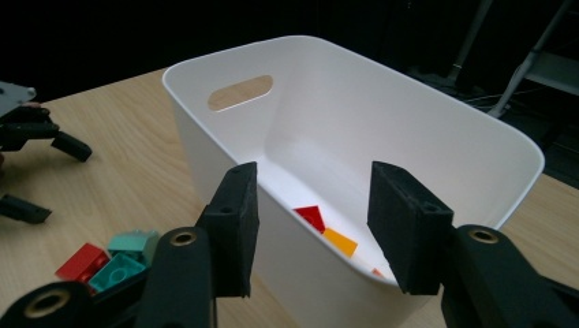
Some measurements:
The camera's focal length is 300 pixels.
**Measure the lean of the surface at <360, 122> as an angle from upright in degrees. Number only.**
2

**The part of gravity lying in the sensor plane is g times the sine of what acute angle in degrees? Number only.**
47

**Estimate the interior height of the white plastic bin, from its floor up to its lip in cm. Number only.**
14.5

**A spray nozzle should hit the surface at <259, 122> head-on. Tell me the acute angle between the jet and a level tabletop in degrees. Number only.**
3

